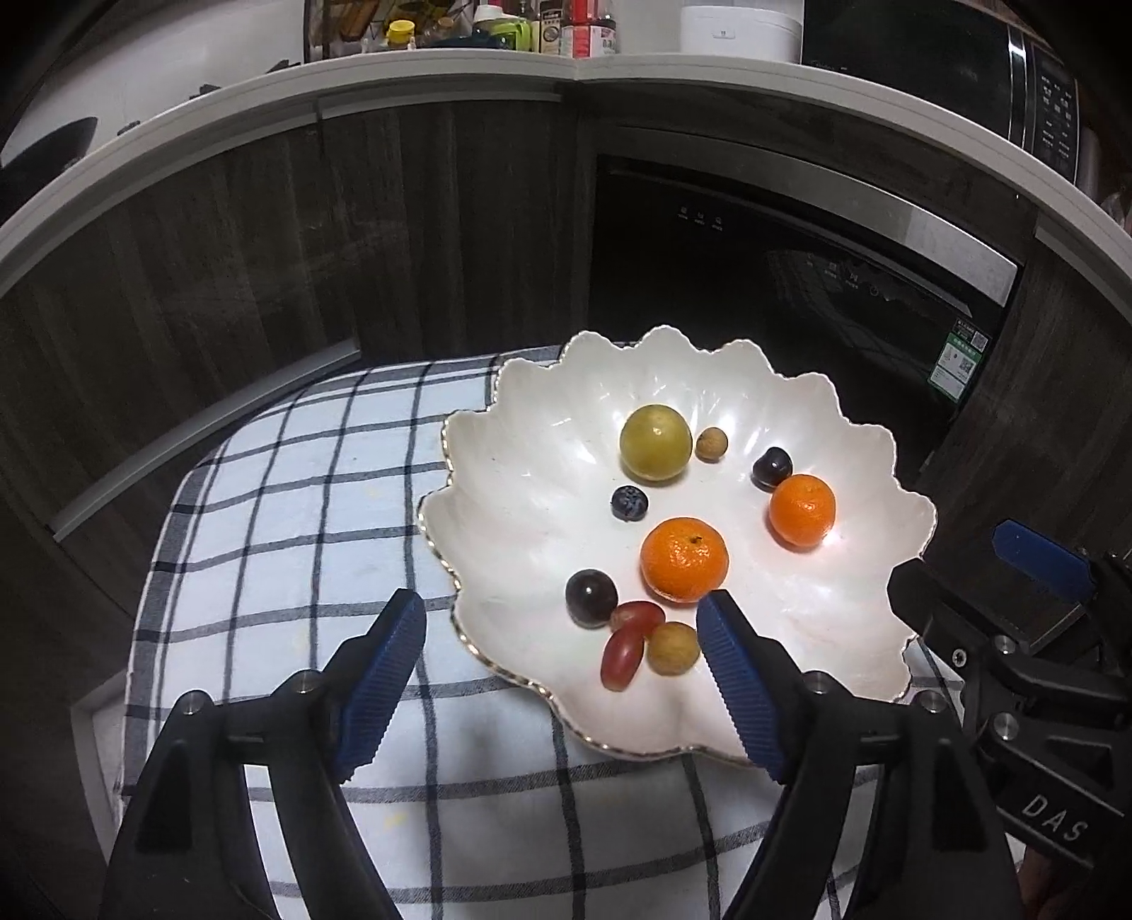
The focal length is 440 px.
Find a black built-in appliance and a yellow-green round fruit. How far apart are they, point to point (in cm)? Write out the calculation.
Black built-in appliance: pixel (779, 269), depth: about 43.8 cm
Yellow-green round fruit: pixel (656, 443), depth: about 26.5 cm
Difference across the image: about 31.6 cm
Depth difference = 43.8 - 26.5 = 17.3 cm
Distance = sqrt(difference across the image^2 + depth difference^2) = sqrt(31.6^2 + 17.3^2) = 36.0 cm
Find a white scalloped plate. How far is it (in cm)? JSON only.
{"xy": [538, 439], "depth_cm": 28.3}
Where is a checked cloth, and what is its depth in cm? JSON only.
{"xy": [284, 510], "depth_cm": 26.6}
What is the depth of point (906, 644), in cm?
14.6
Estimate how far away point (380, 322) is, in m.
0.56
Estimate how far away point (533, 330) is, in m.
0.76
